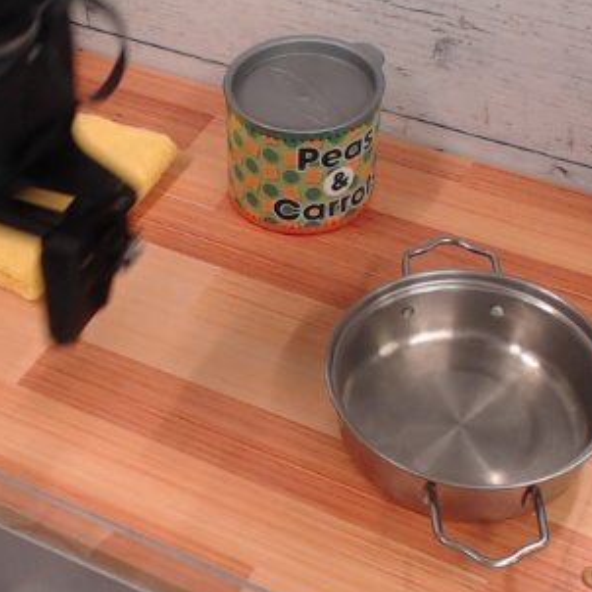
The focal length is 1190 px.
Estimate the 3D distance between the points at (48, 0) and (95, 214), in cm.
6.4
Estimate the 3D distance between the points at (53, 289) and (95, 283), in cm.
2.8
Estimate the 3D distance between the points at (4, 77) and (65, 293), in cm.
7.1
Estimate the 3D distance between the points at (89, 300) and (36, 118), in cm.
6.8
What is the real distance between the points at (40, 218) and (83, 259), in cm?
2.1
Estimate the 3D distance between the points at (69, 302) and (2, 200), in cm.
3.8
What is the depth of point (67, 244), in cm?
35.9
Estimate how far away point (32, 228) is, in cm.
37.5
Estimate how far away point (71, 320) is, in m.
0.383
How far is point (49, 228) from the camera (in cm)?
36.8
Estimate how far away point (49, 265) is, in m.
0.368
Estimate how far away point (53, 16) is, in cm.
35.4
